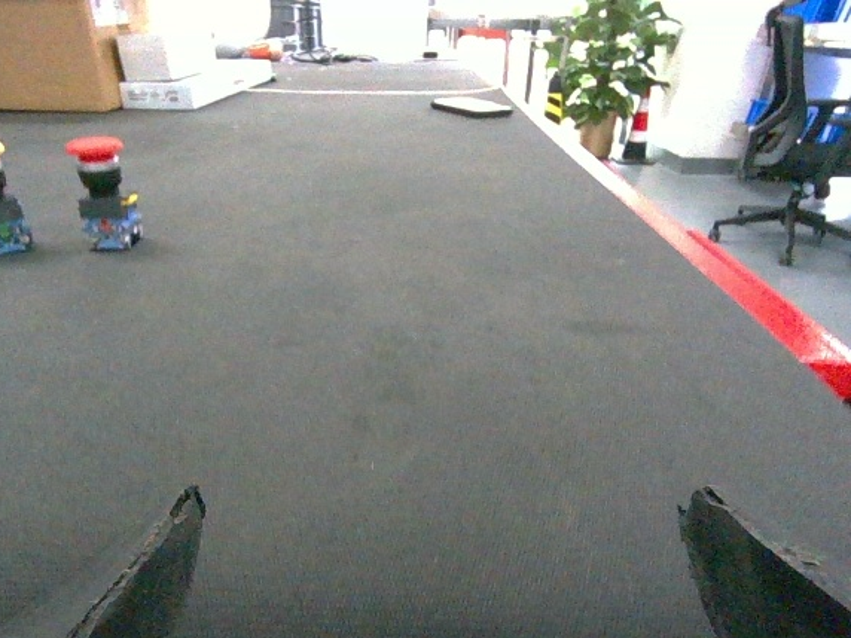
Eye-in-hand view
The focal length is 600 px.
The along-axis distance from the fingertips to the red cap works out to 0.370 m.
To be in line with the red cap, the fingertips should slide 0.224 m left.
